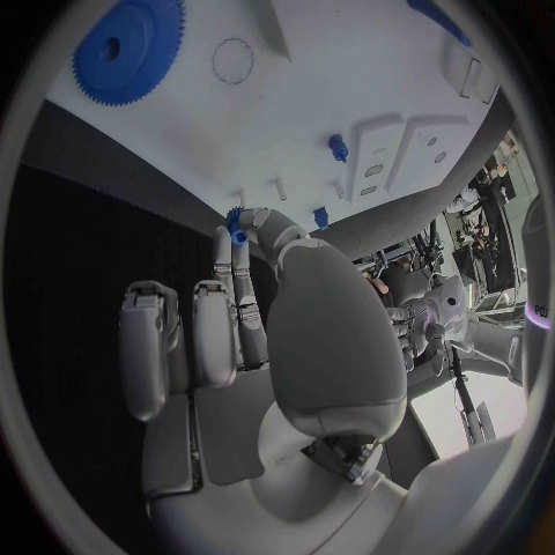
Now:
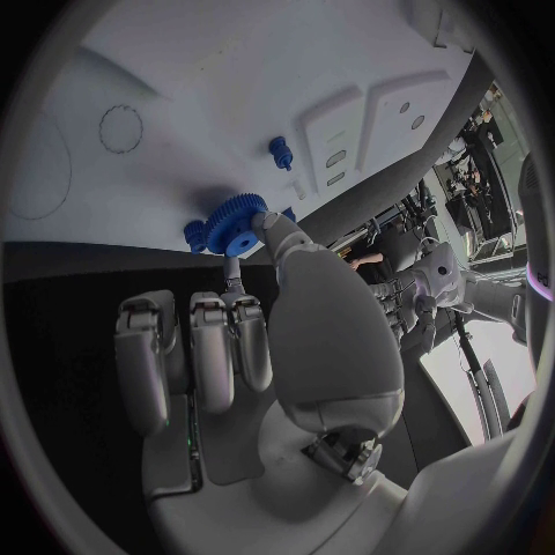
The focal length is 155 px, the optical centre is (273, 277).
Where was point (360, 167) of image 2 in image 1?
[388, 186]
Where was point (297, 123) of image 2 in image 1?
[354, 129]
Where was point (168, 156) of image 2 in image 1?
[256, 108]
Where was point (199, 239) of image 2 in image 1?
moved
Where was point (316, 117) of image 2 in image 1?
[369, 129]
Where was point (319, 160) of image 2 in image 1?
[361, 167]
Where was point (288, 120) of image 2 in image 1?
[348, 124]
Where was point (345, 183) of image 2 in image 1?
[373, 198]
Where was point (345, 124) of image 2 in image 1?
[387, 142]
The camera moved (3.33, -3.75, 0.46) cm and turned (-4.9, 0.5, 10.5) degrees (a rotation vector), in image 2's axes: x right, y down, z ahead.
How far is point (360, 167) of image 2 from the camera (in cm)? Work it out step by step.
In image 1: (388, 186)
Lens distortion: too large to triangulate
Estimated depth ≈ 16.6 cm
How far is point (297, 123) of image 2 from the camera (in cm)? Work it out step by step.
In image 1: (354, 129)
Lens distortion: too large to triangulate
Estimated depth ≈ 9.1 cm
